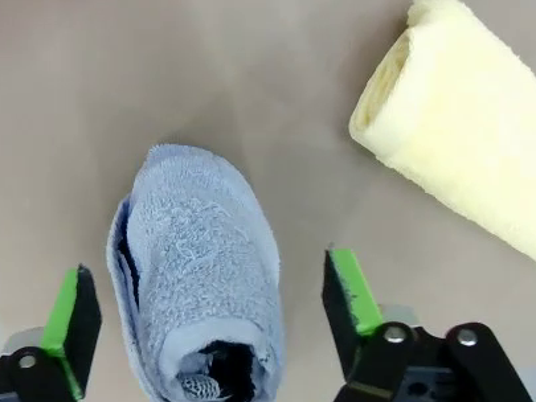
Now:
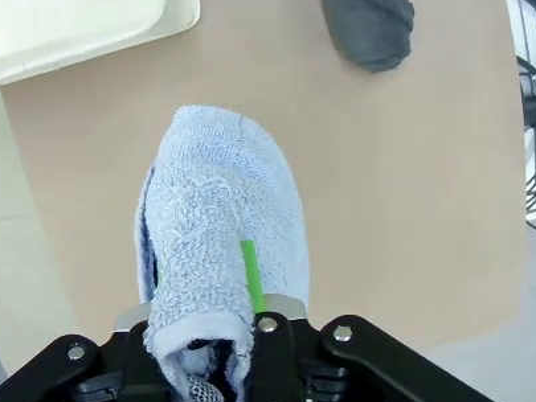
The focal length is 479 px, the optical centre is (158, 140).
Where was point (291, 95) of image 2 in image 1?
out of view
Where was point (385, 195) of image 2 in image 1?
hidden
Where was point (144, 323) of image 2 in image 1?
on the gripper
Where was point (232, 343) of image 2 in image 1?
on the gripper
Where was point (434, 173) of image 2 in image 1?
out of view
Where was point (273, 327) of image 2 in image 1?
on the gripper
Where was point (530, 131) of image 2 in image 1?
out of view
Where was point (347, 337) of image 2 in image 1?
on the gripper
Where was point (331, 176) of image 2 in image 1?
hidden
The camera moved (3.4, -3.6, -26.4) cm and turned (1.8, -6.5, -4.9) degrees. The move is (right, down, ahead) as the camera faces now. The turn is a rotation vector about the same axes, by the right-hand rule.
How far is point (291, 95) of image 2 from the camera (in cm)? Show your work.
In image 1: out of view, so can't triangulate
Depth by eye ≈ 48.7 cm
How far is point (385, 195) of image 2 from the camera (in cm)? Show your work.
In image 1: hidden, so can't triangulate
Depth by eye ≈ 48.5 cm
